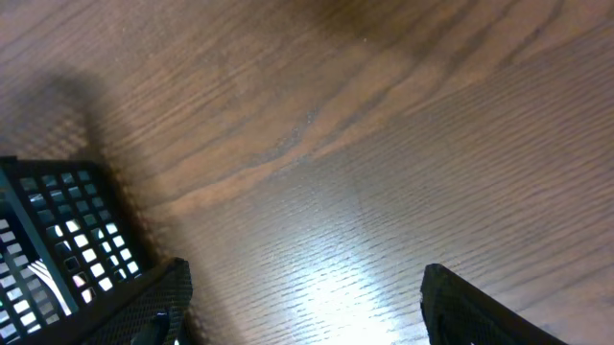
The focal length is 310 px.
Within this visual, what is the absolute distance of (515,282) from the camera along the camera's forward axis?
8.78 inches

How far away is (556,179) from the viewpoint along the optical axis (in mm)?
209

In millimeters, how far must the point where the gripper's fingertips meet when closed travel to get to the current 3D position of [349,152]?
150

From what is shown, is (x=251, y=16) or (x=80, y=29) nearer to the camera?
(x=251, y=16)

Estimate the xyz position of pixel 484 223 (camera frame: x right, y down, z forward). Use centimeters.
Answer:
(12.9, 3.8, 22.1)

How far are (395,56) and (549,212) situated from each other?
151 mm

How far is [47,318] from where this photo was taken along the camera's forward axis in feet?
0.913

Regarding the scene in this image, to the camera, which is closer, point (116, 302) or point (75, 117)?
point (116, 302)

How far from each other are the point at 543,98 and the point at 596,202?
0.258 feet

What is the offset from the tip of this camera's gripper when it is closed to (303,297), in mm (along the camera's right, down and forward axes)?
(0, 70, 162)

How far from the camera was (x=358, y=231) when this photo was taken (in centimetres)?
24.0

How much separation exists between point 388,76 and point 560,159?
0.128m

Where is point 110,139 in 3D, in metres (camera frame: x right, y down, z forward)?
(-0.169, -0.028, 0.270)

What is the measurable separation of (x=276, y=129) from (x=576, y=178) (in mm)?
209

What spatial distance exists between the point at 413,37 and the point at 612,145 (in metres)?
0.145

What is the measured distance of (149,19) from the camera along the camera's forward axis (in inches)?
9.72

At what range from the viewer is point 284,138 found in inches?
9.46

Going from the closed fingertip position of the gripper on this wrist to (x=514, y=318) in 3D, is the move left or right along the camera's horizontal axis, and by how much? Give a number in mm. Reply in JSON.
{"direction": "right", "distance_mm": 44}

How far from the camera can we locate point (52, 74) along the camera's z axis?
0.271 m

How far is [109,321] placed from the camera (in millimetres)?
60

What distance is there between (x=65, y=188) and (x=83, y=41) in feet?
0.416

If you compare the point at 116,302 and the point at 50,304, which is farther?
the point at 50,304

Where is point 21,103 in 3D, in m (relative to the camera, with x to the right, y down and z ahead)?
(-0.258, -0.062, 0.282)

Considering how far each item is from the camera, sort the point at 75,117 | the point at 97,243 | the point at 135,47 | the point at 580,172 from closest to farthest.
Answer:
the point at 580,172 → the point at 97,243 → the point at 135,47 → the point at 75,117

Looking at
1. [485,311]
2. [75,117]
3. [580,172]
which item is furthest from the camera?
[75,117]

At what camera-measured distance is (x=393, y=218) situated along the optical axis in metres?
0.233

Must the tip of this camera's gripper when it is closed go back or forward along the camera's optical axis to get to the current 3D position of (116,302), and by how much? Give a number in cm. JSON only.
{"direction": "back", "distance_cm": 2.8}
